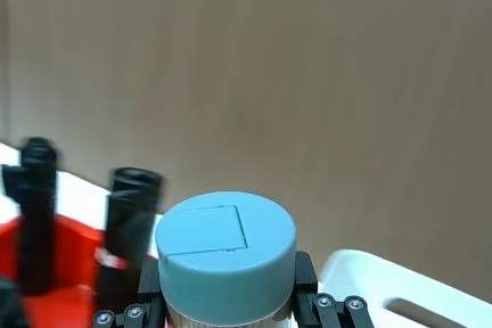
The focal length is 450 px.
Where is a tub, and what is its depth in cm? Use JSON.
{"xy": [229, 252], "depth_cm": 13.0}
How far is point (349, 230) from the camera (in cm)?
50.6
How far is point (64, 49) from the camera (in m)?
0.598
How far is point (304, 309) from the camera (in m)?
0.138
